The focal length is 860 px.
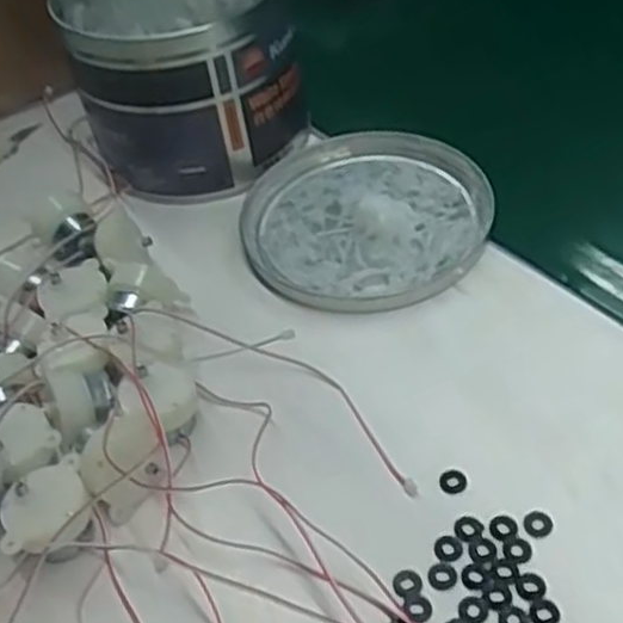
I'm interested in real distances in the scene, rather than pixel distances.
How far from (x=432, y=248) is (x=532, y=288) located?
0.056 metres

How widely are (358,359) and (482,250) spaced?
90 mm

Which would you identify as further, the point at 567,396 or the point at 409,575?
the point at 567,396

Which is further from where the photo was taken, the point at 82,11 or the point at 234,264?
the point at 82,11

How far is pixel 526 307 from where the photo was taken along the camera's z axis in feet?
1.303

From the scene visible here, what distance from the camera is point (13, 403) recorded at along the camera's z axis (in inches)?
14.37

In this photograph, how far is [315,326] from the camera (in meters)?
0.408

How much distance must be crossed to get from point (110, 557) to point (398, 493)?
0.114 metres

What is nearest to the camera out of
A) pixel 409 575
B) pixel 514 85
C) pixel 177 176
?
pixel 409 575

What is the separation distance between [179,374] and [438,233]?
0.158 m

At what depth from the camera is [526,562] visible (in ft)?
1.031

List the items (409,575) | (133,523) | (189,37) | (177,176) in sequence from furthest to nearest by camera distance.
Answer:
(177,176), (189,37), (133,523), (409,575)

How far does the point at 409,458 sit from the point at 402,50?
498 mm

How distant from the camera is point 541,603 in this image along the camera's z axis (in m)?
0.303

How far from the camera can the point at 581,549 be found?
316 mm

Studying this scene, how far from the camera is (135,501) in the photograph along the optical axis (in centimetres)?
34.8

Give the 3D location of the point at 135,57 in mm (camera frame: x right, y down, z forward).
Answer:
(-85, -123, 419)

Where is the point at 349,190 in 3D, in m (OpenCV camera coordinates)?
(0.021, -0.067, 0.477)

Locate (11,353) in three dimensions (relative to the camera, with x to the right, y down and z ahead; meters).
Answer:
(-0.131, 0.019, 0.378)

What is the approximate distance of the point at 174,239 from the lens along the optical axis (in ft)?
1.502

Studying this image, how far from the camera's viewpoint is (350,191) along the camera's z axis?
476mm

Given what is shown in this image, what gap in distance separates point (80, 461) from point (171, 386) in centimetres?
4.8

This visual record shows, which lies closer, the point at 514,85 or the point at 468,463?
the point at 468,463
